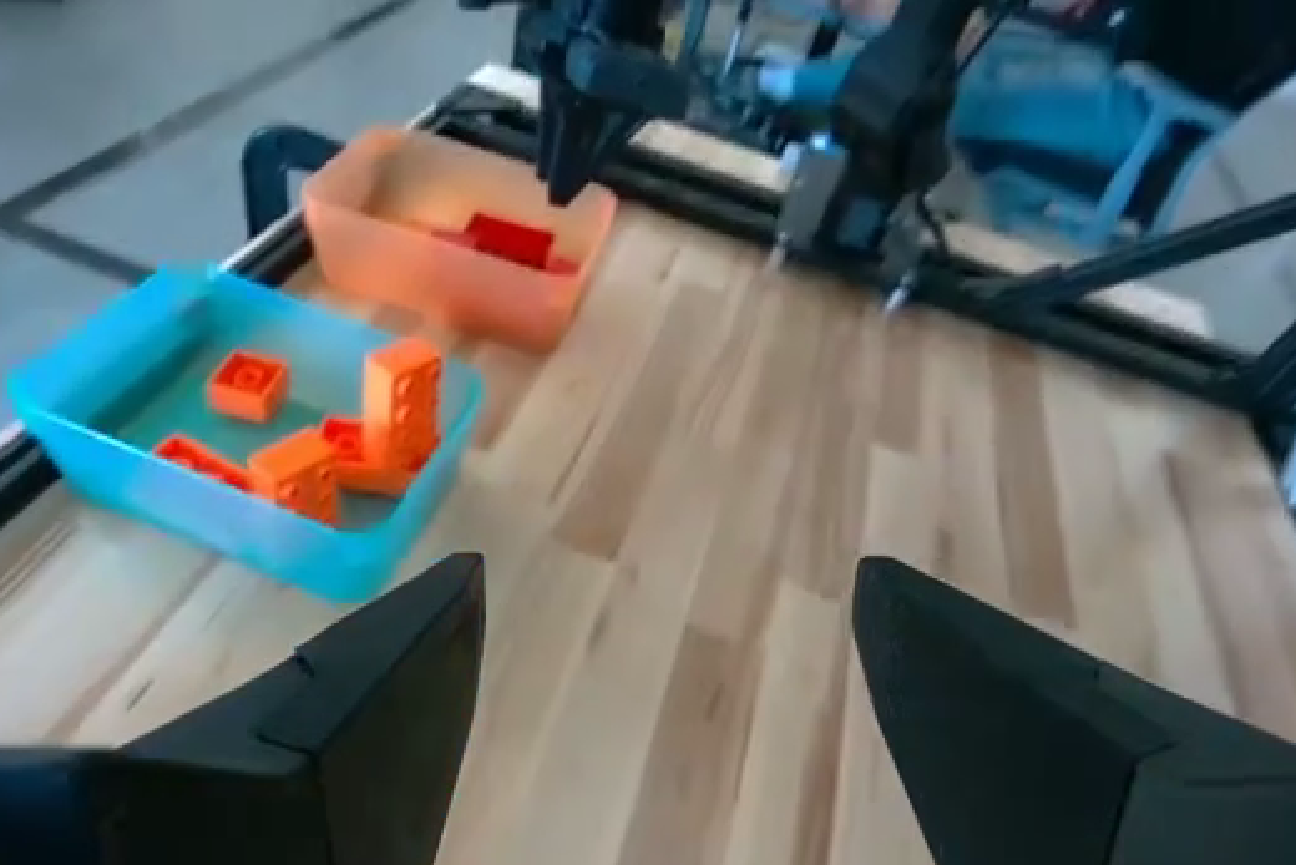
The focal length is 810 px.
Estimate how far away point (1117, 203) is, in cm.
200.0
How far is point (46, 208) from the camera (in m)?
1.988
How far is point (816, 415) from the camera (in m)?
0.558
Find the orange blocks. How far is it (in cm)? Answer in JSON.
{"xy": [320, 449], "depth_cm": 36.2}
